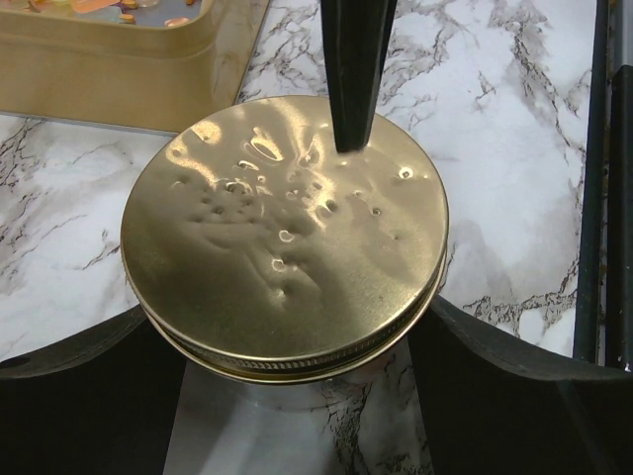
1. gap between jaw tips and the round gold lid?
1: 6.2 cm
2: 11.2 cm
1: 6.2 cm
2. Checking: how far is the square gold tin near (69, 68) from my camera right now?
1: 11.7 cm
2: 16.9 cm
2: 16.9 cm
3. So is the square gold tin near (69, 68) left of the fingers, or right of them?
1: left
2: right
1: left
